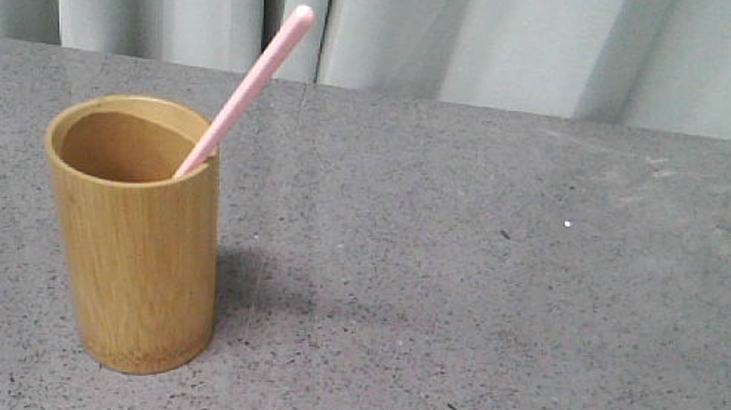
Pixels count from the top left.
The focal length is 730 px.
Against the pale pink chopstick at pixel (300, 21), is the yellow-brown bamboo cylinder at pixel (138, 227) positioned right or left in this shot?
Answer:
Left.
In the robot's view, is the yellow-brown bamboo cylinder at pixel (138, 227) narrower than 10 centimetres? Reply YES or NO.
Answer:
YES.
If the robot picked up the yellow-brown bamboo cylinder at pixel (138, 227) and carried it over to the pale pink chopstick at pixel (300, 21), would it move up or down in the image?
Answer:
Up.
